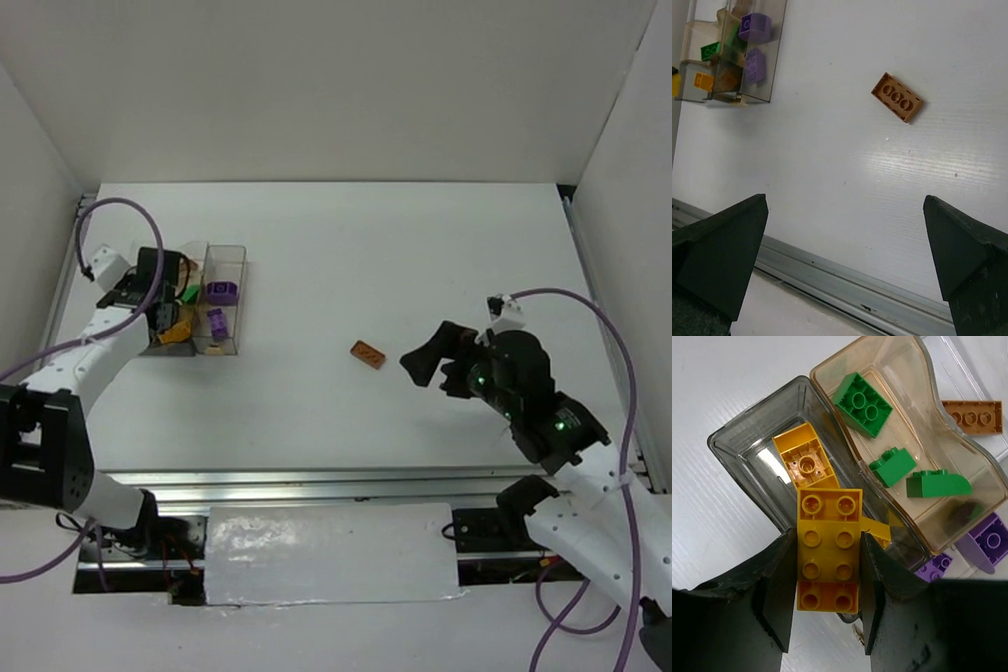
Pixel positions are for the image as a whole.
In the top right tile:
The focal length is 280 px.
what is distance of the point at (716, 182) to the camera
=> 0.580 m
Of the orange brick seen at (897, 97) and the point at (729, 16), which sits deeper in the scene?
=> The point at (729, 16)
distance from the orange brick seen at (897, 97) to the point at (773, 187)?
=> 0.254 m
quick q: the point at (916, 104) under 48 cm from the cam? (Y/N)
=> Y
